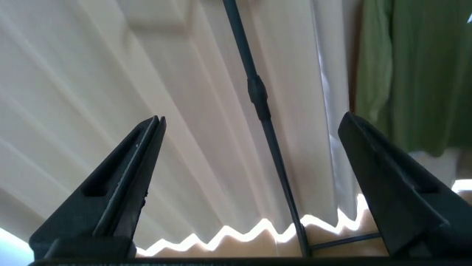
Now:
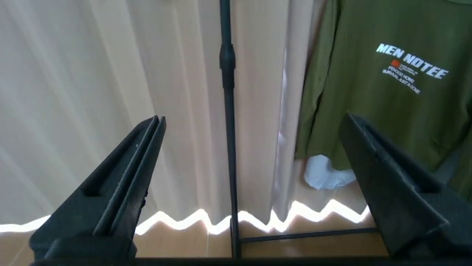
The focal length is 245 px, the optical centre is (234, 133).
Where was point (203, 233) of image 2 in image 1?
[271, 242]
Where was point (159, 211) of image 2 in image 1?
[224, 226]
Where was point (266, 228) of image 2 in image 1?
[336, 230]
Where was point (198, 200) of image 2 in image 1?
[259, 211]
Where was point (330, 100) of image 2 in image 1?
[382, 94]
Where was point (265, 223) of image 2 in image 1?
[334, 225]
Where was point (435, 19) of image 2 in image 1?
out of view
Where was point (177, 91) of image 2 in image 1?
[215, 119]
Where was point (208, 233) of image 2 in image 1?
[276, 242]
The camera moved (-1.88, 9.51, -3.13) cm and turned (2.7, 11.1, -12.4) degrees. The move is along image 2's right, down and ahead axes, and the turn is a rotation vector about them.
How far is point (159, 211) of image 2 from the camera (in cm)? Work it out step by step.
Match in image 1: (224, 226)
Lens distortion: small
With the camera's turn undone = (224, 226) rotated by (-2.7, -11.1, 12.4) degrees = (153, 233)
Shift in y = 233 - 211 = 22 px
Pixels from centre = 233 - 133 = 100 px
Depth = (focal length * move down - pixels from centre * move ahead) / shift = (245 * 9.51 - 100 * (-3.13)) / 22 = (2329.95 - (-313)) / 22 = 2642.95 / 22 = 120.1 cm
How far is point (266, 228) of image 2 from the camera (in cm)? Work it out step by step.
Match in image 1: (336, 230)
Lens distortion: small
With the camera's turn undone = (336, 230) rotated by (-2.7, -11.1, 12.4) degrees = (263, 252)
Shift in y = 252 - 228 = 24 px
Pixels from centre = 252 - 133 = 119 px
Depth = (focal length * move down - pixels from centre * move ahead) / shift = (245 * 9.51 - 119 * (-3.13)) / 24 = (2329.95 - (-372.47)) / 24 = 2702.42 / 24 = 112.6 cm
